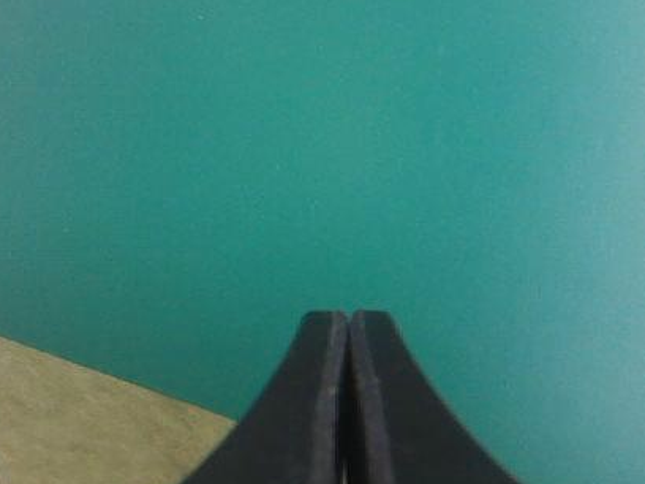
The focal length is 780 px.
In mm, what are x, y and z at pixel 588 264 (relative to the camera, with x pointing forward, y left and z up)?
(275, -93, -8)

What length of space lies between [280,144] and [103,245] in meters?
0.12

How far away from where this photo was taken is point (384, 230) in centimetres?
32.7

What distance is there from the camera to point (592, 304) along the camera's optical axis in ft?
0.89

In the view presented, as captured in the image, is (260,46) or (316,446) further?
(260,46)

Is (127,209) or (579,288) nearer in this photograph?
(579,288)

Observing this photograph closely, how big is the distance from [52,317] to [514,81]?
0.27m

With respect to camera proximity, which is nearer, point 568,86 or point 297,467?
point 297,467

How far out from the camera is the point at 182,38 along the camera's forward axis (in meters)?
0.44

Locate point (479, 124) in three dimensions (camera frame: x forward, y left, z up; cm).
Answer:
(31.6, -6.5, 4.8)

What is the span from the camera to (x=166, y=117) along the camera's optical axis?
16.69 inches

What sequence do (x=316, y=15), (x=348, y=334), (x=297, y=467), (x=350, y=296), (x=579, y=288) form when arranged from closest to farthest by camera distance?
1. (x=297, y=467)
2. (x=348, y=334)
3. (x=579, y=288)
4. (x=350, y=296)
5. (x=316, y=15)

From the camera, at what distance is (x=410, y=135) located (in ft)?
1.09

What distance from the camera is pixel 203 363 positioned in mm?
361

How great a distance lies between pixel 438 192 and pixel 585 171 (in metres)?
0.06

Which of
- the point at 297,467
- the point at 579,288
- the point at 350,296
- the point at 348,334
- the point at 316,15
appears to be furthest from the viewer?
the point at 316,15

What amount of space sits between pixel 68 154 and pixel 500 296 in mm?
283

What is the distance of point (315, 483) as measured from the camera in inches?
3.03

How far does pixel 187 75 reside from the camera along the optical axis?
0.43 m

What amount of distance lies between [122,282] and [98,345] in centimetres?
3.2

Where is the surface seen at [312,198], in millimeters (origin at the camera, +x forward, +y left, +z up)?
(353, 5, 20)

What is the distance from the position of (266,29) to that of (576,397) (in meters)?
0.24

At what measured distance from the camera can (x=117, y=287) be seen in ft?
1.32
